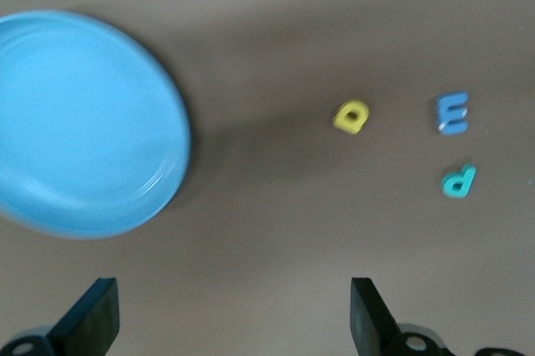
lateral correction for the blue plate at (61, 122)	Left
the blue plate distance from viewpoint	34 cm
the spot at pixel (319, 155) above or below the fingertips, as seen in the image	Above
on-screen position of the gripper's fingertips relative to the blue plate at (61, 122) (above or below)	Below
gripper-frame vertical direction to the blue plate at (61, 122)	Up
